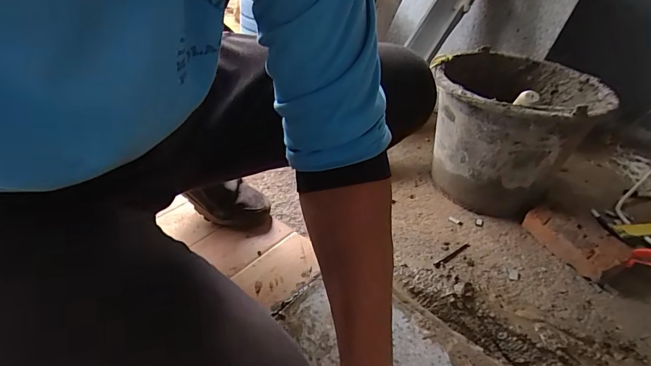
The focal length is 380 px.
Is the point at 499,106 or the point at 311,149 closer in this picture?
the point at 311,149

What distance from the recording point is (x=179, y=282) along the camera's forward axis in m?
0.279

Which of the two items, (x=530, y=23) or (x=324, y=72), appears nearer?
(x=324, y=72)

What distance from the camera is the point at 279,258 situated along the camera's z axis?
2.129 feet

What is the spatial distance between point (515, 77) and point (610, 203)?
0.387 m

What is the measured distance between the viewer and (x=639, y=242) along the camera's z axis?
79.0 cm

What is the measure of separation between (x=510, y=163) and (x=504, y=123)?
0.087 m

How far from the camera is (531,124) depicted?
0.664 meters

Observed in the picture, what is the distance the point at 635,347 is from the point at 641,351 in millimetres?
11

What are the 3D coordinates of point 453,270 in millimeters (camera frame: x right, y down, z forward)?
(230, 157, 689)

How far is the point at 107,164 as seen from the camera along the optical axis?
27.1cm

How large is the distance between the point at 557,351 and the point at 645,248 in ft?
1.322

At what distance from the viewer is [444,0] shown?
982 millimetres

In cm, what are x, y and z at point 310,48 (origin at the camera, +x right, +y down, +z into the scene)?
(-1.1, -9.9, 28.3)

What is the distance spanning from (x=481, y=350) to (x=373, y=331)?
297 millimetres

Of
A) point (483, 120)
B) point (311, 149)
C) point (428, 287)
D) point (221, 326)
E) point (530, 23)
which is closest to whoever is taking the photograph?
point (221, 326)

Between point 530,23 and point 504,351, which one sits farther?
point 530,23

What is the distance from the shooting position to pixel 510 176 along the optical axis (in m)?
0.729

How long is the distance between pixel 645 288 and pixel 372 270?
0.711 m

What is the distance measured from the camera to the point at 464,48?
1140 millimetres

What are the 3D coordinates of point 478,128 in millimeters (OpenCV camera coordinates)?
(284, -102, 714)

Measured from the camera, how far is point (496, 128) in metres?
0.695

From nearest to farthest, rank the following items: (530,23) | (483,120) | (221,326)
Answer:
(221,326), (483,120), (530,23)
